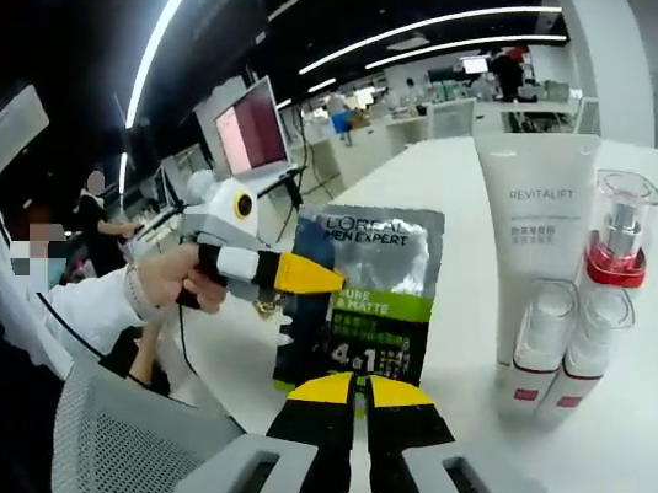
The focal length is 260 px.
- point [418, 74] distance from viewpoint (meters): 3.944
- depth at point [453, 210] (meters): 0.434
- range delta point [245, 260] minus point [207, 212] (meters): -0.031
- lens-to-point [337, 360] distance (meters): 0.175
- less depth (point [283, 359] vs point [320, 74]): point [283, 359]
